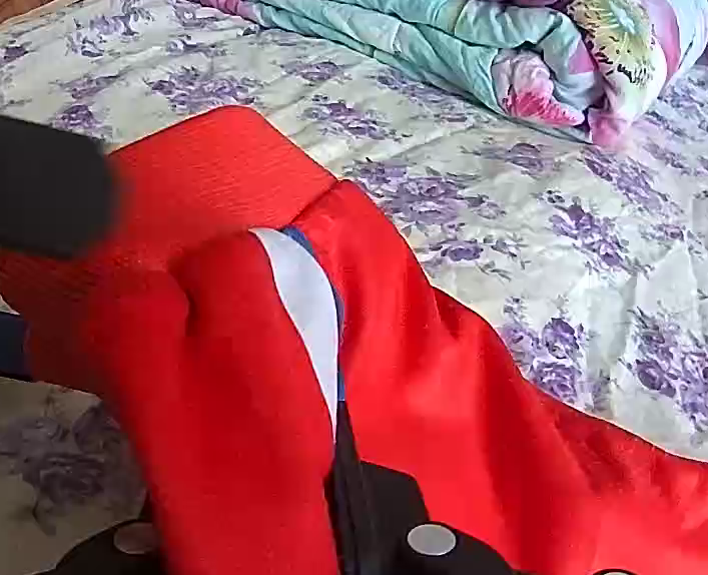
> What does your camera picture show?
It shows a red garment among black gripper parts, on a sheet with a purple floral print.
> From this vantage point, how far off is point 509,373? A rough figure will do.
about 17cm
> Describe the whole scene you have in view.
A bright red garment with a ribbed band and a white and blue strip lies on a cream sheet printed with purple flowers. Black gripper parts reach in from the left and bottom edges. At the top, a rolled or folded turquoise and pink patterned fabric rests on the sheet.
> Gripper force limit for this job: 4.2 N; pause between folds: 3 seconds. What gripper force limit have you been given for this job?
The gripper force limit is 4.2 N.
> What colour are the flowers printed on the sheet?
Purple
> From where the camera stands, is point 497,556 or point 547,147 closer?
point 497,556
